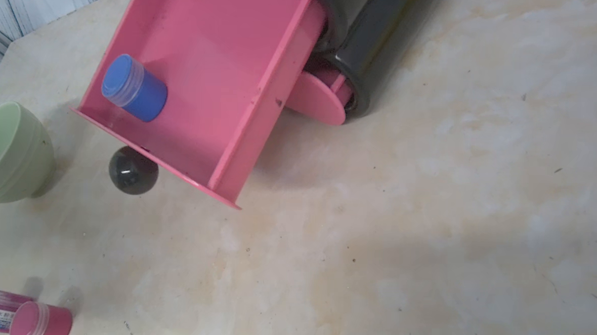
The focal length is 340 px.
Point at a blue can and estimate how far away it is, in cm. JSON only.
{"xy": [132, 88], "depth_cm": 23.1}
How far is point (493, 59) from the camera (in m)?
0.223
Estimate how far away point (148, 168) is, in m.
0.217
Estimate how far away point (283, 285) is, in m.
0.229
